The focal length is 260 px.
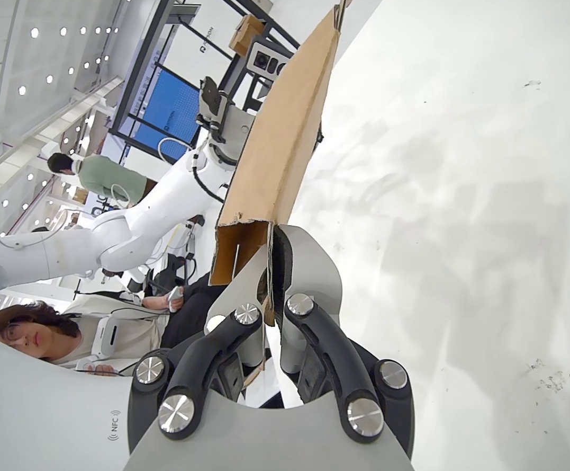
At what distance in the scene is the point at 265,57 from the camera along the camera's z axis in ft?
0.98

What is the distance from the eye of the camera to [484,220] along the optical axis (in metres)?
0.23

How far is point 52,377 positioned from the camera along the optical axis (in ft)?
1.03

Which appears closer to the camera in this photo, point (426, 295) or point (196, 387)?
point (196, 387)

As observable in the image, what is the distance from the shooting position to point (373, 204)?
1.142 feet

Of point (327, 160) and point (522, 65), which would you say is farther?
point (327, 160)

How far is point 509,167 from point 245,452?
304 mm

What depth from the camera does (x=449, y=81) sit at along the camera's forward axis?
1.013 feet

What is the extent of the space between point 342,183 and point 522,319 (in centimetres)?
28.9

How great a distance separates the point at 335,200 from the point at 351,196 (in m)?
0.03

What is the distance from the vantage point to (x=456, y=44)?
31.5 cm

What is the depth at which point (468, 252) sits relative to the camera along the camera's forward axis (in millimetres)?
236

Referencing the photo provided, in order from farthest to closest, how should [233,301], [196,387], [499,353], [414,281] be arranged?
1. [414,281]
2. [499,353]
3. [233,301]
4. [196,387]

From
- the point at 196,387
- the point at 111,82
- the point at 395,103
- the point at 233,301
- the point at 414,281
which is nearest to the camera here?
the point at 196,387

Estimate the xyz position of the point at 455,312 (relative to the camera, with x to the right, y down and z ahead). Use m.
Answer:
(0.157, 0.072, 0.229)

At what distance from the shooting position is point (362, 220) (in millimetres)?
355

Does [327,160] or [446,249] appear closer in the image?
[446,249]

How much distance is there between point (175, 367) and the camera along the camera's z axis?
0.244 ft

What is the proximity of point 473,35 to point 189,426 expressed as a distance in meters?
0.46

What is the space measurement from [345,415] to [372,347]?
255 mm

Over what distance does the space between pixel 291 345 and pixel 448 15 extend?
0.49 metres

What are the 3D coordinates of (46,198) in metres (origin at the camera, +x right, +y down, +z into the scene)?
(-4.053, -0.617, 4.128)

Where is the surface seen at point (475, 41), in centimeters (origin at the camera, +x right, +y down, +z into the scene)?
(23.6, -24.1, 29.3)
